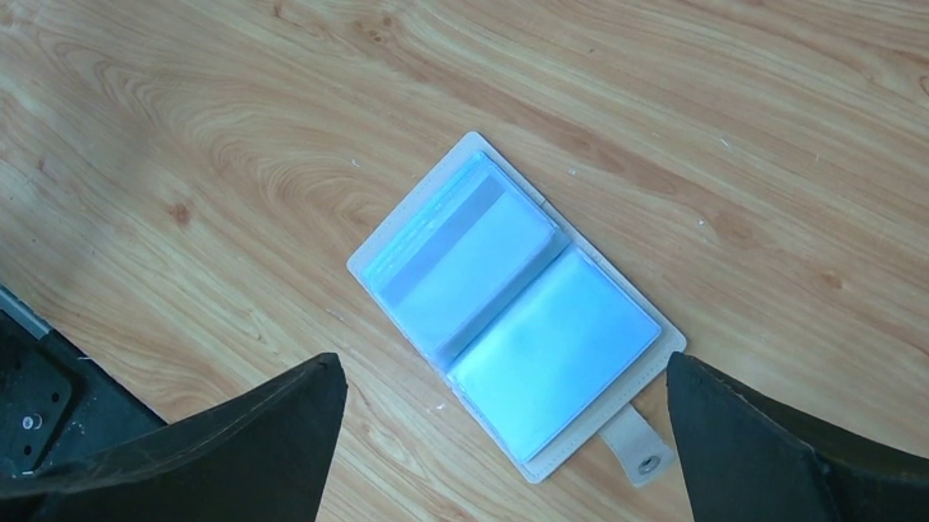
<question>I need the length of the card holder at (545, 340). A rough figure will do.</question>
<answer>192mm</answer>
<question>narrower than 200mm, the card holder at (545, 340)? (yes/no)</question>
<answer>yes</answer>
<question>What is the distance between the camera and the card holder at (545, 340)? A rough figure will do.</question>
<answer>271mm</answer>
